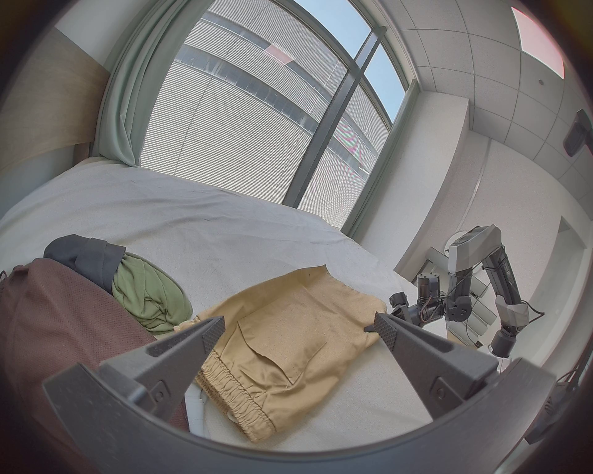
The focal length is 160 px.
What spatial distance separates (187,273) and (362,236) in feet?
7.145

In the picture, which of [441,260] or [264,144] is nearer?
[264,144]

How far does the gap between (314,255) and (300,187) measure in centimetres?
97.1

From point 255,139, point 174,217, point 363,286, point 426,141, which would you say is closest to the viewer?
point 174,217

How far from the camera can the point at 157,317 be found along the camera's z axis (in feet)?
0.528

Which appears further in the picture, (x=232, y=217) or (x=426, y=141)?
(x=426, y=141)

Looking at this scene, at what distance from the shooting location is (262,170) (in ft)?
4.155

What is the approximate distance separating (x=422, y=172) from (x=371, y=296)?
2.046 meters

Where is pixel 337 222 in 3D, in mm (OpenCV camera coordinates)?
(543, -198, 2085)

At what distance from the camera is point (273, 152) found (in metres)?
1.243

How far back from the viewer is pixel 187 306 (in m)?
0.200

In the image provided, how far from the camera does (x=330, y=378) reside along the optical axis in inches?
7.69

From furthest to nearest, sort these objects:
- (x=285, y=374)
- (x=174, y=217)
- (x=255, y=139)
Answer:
(x=255, y=139), (x=174, y=217), (x=285, y=374)

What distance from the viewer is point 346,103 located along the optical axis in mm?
1201

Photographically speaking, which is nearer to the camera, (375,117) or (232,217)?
(232,217)

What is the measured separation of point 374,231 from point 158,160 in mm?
2347

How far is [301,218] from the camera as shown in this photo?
1219 millimetres

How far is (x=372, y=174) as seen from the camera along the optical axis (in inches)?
74.43

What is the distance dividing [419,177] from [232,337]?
2349mm

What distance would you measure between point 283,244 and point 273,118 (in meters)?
1.080

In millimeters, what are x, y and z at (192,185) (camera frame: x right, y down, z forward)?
(-586, -296, 779)

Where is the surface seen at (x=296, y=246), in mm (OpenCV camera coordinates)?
(1, 37, 659)

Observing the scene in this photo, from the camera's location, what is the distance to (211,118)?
32.26 inches
